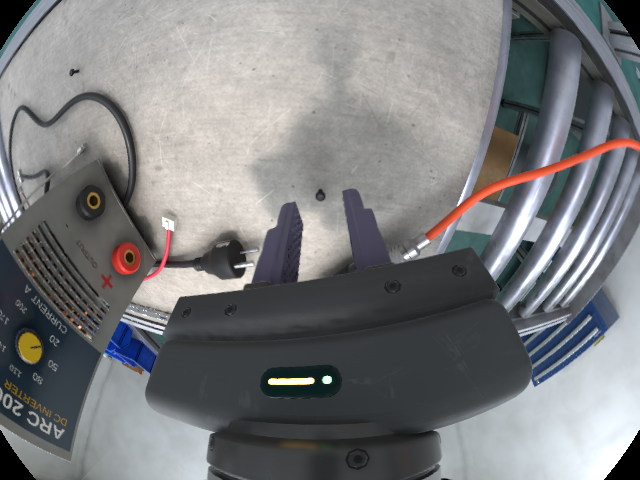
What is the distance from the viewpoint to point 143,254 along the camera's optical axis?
0.609ft

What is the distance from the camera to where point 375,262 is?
8.4 centimetres

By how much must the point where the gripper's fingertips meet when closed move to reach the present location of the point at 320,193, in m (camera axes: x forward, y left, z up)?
(0.011, 0.001, 0.013)

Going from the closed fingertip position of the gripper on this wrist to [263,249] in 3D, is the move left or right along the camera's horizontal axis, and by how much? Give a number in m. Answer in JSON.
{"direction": "left", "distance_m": 0.030}

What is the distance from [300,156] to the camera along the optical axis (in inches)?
6.16

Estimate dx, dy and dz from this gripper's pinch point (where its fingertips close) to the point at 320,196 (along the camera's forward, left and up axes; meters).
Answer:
(0.012, 0.001, 0.010)

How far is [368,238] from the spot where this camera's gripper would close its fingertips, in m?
0.062

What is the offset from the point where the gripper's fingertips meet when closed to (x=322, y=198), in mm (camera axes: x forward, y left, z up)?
(13, -1, 9)

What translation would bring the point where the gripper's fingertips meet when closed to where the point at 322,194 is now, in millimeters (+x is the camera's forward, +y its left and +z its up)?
(12, -1, 12)

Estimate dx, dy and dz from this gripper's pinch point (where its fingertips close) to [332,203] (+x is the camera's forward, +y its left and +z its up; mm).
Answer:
(29, -9, 8)

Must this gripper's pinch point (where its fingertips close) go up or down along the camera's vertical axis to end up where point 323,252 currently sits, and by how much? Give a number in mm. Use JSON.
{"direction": "down", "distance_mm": 34}

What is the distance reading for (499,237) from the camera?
0.245 metres

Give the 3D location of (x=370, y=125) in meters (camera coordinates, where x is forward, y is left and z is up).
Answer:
(0.141, -0.036, 0.081)

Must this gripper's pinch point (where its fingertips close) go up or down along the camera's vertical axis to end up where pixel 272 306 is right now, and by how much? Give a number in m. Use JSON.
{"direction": "down", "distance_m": 0.041}

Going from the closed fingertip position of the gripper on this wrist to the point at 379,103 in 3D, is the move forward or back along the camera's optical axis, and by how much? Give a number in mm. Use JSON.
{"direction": "back", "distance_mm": 20}

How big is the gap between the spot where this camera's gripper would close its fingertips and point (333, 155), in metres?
0.041

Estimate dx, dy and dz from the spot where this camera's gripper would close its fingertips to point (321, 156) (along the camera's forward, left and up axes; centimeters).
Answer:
(0.5, 0.0, 3.9)
